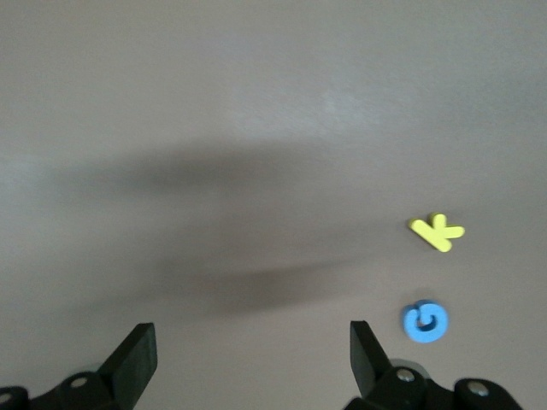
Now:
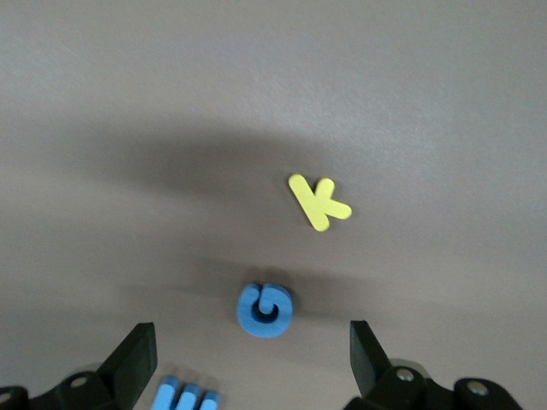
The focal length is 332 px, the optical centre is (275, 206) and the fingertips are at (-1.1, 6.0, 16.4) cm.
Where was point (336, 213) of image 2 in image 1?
[453, 234]
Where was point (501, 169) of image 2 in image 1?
out of view
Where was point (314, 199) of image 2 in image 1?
[434, 231]
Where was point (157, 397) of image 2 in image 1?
out of view
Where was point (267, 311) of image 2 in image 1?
[427, 321]
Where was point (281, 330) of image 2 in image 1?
[443, 331]
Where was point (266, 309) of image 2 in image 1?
[426, 320]
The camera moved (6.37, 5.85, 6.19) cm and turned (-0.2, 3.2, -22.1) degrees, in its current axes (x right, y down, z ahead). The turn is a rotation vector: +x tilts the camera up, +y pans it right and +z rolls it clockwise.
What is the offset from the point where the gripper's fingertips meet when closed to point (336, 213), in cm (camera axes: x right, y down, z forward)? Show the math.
Match in image 1: (453, 234)
Lens distortion: small
With the camera's turn undone = (453, 234) rotated by (0.2, -3.2, 22.1) degrees = (408, 292)
Parallax in y = 292 - 213 = 79 px
Pixels from centre = 292 - 206 = 86 px
Depth = (focal length · move down - pixels from centre · move ahead) / parallax = (332 · 5.85 - 86 · 6.19) / 79 = (1942.2 - 532.34) / 79 = 1409.86 / 79 = 17.8 cm
Right of the camera = (x - centre x) · depth / focal length = (336 - 275) · 17.8 / 332 = 3.3 cm
Down from the camera = (y - centre y) · depth / focal length = (213 - 206) · 17.8 / 332 = 0.4 cm
From the fingertips = (right, down, depth) - fingertips = (3.3, 0.4, 17.8) - (-1.1, 6.0, 16.4) = (4.4, -5.6, 1.4) cm
Between the fingers? no
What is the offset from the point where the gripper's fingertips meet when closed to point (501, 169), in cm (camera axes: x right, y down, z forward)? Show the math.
Match in image 1: out of view, so can't triangulate
Depth ≈ 17.5 cm
Right of the camera ≈ 12.1 cm
Down from the camera ≈ -2.0 cm
From the fingertips = (right, down, depth) - fingertips = (12.1, -2.0, 17.5) - (-1.1, 6.0, 16.4) = (13.2, -8.0, 1.1) cm
Between the fingers? no
